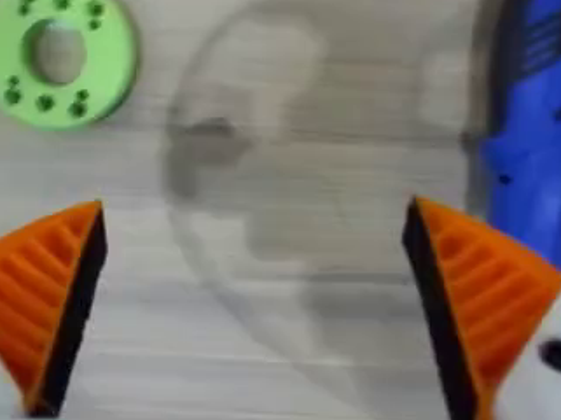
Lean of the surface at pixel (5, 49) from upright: 87°
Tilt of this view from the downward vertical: 13°
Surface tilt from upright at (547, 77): 84°
